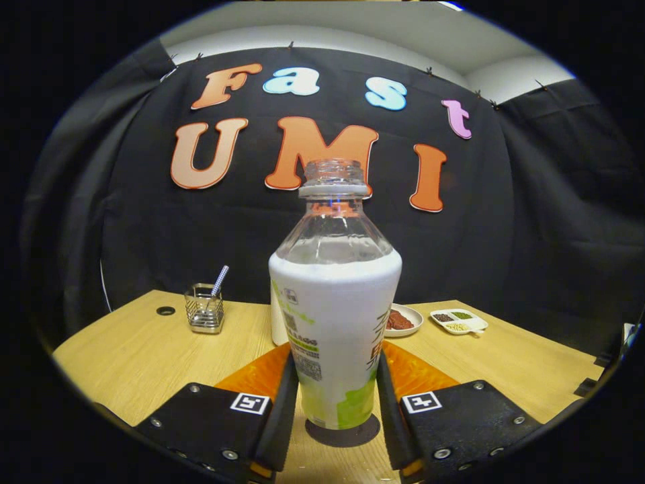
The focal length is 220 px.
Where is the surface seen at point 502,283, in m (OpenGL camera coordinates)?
(0.913, -0.233, -0.829)

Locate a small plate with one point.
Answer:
(403, 319)

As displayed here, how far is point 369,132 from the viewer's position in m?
0.673

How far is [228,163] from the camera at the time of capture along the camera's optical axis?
618 millimetres

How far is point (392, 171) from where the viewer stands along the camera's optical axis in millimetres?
697

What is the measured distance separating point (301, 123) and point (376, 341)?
2.464ft

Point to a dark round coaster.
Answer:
(343,436)

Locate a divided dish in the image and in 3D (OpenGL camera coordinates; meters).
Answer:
[458,320], at (0.352, -0.234, -0.459)

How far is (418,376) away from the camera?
0.082 meters

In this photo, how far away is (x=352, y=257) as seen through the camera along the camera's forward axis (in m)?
0.081

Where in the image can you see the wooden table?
[123,356]

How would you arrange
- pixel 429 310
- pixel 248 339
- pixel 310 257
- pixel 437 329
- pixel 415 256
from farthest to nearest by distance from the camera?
pixel 415 256 → pixel 429 310 → pixel 437 329 → pixel 248 339 → pixel 310 257

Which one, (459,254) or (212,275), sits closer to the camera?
(212,275)

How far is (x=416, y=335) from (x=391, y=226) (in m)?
0.409

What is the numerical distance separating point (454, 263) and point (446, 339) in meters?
0.482

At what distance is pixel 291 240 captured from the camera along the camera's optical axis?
9.3 centimetres

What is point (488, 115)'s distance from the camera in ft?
2.780

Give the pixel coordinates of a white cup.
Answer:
(279, 323)

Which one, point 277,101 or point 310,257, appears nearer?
point 310,257

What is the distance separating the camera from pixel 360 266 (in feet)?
0.260

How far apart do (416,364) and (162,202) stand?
821mm

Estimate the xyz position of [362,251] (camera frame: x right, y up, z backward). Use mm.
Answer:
(15, -4, -84)
